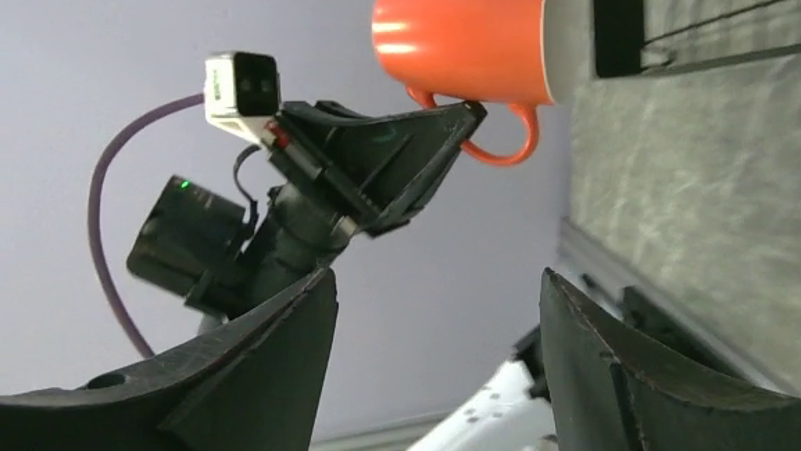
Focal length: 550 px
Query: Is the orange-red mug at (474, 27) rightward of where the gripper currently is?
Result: yes
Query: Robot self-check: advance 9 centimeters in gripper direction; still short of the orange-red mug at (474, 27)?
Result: yes
